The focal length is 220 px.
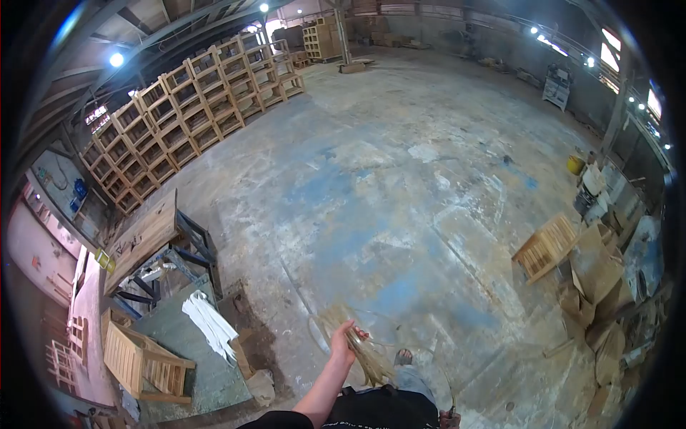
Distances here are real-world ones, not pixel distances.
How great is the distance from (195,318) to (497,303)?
205.3 centimetres

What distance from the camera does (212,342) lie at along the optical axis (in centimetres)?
94.9

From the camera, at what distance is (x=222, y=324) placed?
40.38 inches

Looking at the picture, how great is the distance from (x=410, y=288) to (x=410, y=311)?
18.3 centimetres

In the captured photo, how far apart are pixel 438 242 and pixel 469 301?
1.837 feet

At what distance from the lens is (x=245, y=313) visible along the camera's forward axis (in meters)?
1.49

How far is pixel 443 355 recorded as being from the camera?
1.13 m

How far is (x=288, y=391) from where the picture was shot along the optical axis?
109.8 cm

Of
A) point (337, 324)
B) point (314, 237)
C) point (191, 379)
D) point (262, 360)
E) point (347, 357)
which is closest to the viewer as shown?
point (347, 357)

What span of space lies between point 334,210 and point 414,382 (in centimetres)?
163.8

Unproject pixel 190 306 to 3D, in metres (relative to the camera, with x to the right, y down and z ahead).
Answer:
(-0.975, 0.521, 1.086)

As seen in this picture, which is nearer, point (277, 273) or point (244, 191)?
point (277, 273)

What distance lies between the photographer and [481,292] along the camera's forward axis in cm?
135.0

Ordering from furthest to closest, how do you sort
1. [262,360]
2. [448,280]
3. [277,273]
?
[277,273]
[448,280]
[262,360]

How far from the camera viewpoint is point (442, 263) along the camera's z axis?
1574 mm

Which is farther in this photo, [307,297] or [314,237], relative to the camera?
[314,237]

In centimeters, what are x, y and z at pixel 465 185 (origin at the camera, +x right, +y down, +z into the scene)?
(125.3, -40.5, 197.6)

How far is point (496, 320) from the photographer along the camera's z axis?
116.8 cm

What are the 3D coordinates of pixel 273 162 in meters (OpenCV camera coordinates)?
(-0.844, -0.760, 2.537)

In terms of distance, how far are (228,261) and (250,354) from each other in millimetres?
882

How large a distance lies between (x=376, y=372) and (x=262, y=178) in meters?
2.33

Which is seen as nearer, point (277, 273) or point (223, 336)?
point (223, 336)

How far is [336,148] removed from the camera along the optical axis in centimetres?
253.3
